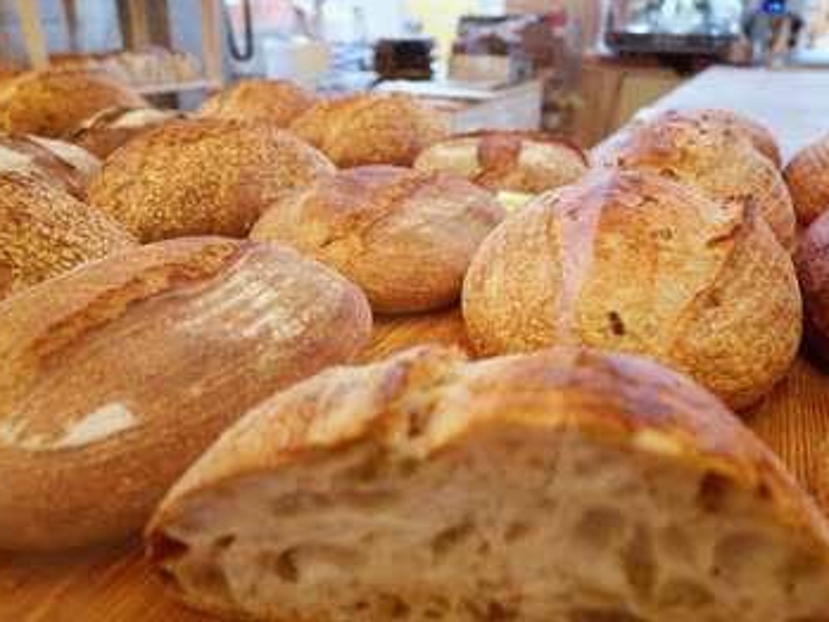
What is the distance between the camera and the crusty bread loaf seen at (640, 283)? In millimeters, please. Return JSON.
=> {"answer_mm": 473}
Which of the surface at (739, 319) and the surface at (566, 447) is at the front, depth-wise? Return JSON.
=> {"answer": "surface at (566, 447)"}
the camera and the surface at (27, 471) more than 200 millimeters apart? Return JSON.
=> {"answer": true}
